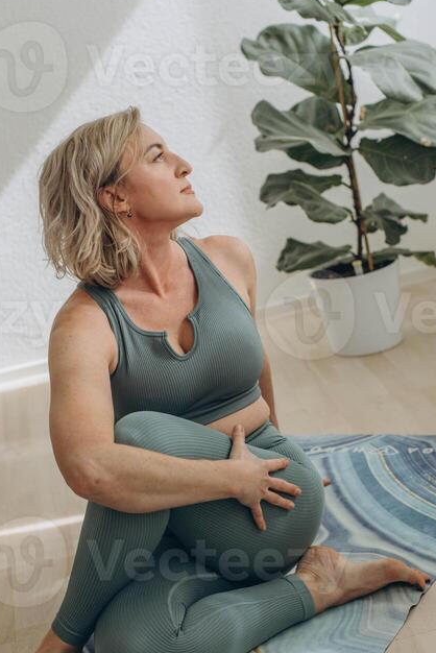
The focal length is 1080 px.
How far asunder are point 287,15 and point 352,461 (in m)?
1.59

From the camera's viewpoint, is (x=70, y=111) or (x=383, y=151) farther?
(x=70, y=111)

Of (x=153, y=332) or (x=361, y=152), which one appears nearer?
(x=153, y=332)

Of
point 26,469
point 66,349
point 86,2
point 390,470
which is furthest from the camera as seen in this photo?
point 86,2

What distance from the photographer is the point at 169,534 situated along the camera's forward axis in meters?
1.79

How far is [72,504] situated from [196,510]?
33.0 inches

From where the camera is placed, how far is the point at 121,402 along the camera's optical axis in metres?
1.83

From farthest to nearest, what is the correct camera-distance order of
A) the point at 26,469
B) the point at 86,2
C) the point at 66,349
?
the point at 86,2, the point at 26,469, the point at 66,349

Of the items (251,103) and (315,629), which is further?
(251,103)

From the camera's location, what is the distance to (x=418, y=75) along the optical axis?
273 centimetres

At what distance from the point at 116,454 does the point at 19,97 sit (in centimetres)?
205

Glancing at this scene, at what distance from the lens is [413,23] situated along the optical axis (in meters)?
3.38

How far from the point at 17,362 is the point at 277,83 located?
1249mm

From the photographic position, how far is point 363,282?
119 inches

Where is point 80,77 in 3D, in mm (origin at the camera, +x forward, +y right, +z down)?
(3403, -431, -781)

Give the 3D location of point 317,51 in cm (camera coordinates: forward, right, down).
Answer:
(291, 27, -74)

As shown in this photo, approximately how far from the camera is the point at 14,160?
3.45 metres

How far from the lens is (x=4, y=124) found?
3418 mm

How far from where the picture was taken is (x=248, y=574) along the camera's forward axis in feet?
5.87

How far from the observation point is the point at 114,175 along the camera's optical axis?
1.82 meters

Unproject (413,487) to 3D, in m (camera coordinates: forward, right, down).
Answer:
(2.19, 0.40, 0.33)

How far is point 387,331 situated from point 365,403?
1.28ft

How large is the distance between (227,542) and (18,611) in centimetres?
53
